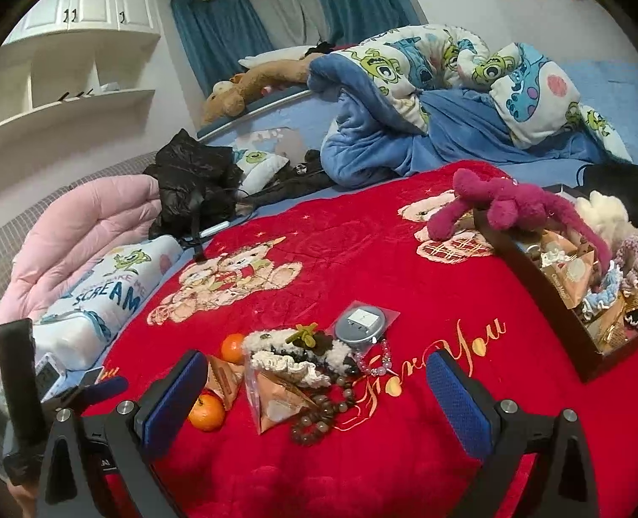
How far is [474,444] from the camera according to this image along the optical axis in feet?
0.179

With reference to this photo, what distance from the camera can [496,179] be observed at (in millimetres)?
290

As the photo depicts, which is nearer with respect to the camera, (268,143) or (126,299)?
(126,299)

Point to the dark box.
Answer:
[541,280]

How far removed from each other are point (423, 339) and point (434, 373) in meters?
0.138

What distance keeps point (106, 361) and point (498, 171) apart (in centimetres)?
100.4

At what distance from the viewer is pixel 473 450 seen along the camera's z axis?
2.11 inches

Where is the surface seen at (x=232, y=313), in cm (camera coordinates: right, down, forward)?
(-13.4, 8.3, 38.1)

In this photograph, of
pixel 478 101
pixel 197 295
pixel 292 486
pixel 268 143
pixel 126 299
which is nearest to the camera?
pixel 292 486

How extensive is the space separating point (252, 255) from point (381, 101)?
63.2 cm

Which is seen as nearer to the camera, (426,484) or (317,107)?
(426,484)

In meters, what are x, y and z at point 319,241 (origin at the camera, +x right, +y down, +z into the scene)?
(0.000, -0.036, 0.534)

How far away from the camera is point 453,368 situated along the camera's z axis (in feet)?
0.280

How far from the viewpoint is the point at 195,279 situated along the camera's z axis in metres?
0.568

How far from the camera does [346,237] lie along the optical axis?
0.506 meters

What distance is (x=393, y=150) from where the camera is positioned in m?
0.809

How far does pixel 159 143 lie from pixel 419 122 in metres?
1.614

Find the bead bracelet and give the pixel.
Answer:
(322, 419)

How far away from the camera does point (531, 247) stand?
22.2 cm
